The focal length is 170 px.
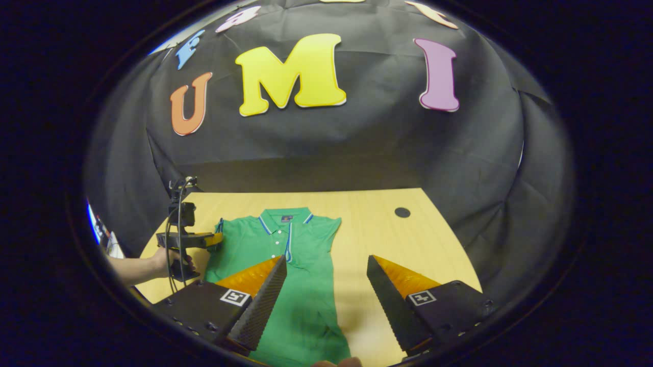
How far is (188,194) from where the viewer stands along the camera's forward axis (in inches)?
26.10

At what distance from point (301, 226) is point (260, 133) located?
1.179 feet

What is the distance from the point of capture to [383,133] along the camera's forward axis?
0.45 m

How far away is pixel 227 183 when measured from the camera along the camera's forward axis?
2.046ft

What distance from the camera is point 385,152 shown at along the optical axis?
0.50 meters

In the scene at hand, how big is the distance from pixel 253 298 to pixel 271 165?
53.1cm

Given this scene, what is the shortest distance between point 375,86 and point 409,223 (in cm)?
47.6

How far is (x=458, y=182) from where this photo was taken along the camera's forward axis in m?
0.50

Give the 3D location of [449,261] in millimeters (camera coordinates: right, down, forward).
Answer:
(322, 222, 295)

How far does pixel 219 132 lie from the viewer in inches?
18.65

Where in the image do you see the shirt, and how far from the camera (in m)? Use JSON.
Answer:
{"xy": [301, 285], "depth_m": 0.299}

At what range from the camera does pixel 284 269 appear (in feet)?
0.45

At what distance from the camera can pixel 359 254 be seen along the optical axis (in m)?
0.37

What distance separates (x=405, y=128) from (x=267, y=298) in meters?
0.54

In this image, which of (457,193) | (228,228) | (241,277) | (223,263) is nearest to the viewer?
(241,277)

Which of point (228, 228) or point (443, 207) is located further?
point (443, 207)

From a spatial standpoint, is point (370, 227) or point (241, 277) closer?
point (241, 277)

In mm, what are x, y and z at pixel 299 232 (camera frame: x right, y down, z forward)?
(-80, 145, 445)
